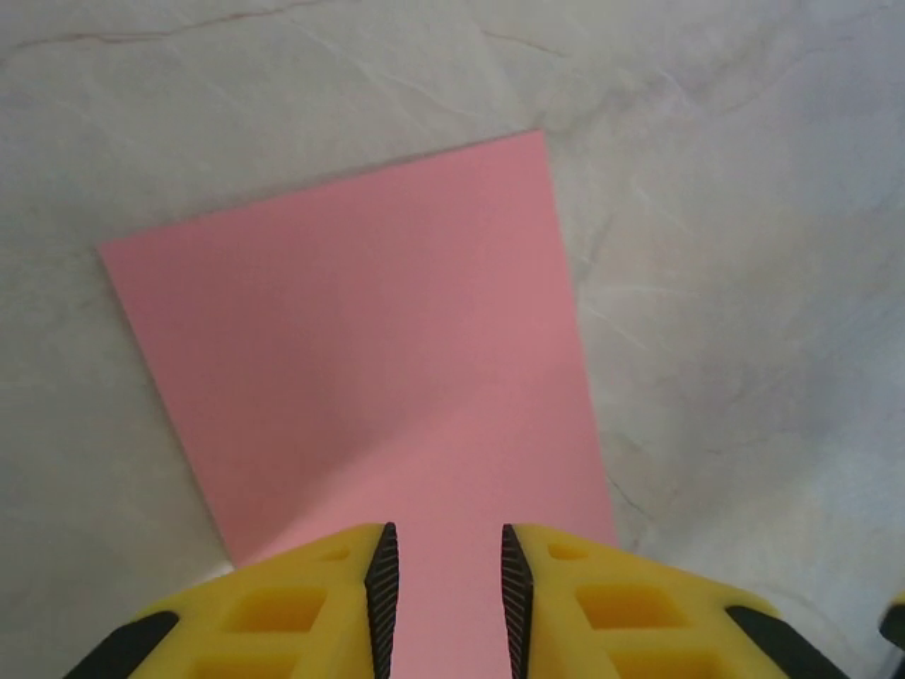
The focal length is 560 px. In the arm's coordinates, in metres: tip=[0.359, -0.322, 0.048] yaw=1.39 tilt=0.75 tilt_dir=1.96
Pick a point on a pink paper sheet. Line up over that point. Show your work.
Pink paper sheet: at (359, 343)
Where the gripper would land: (372, 507)
Gap right in the image ≈ -0.002 m
Gap up in the image ≈ 0.033 m
Image right, in the arm's axes = (cos(yaw), sin(yaw)) = (cos(1.39), sin(1.39)) = (0.180, 0.984)
Image up, in the arm's axes = (-sin(yaw), cos(yaw)) = (-0.984, 0.180)
Move = gap right * image right + gap up * image up = -0.002 * (0.180, 0.984) + 0.033 * (-0.984, 0.180) = (-0.033, 0.004) m
Target = tip + move = (0.359, -0.322) + (-0.033, 0.004) = (0.326, -0.318) m
Distance to move = sqrt((-0.033)^2 + 0.004^2) = 0.033 m
Already lined up (within 0.02 m)? 0.033 >= 0.02, so no
